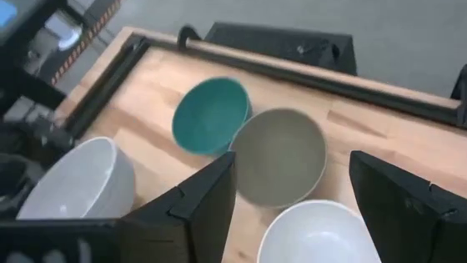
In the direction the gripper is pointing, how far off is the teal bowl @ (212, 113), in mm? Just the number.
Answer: 398
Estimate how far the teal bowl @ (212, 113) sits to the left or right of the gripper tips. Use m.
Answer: 0.118 to the left
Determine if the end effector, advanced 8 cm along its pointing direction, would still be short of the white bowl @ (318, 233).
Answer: Yes.
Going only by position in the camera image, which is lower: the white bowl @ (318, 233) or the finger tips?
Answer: The white bowl @ (318, 233).
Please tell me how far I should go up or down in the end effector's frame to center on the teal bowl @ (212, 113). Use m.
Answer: 0.128 down
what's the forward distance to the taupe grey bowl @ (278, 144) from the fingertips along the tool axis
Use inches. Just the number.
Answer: 11.6
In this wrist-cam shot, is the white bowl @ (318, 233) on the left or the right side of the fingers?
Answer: right
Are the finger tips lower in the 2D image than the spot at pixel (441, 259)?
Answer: No.
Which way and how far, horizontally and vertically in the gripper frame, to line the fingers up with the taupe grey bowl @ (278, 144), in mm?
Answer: 7 to the right / 143 down
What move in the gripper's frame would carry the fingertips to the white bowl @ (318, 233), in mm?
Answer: 56 to the right / 218 down / 183 forward
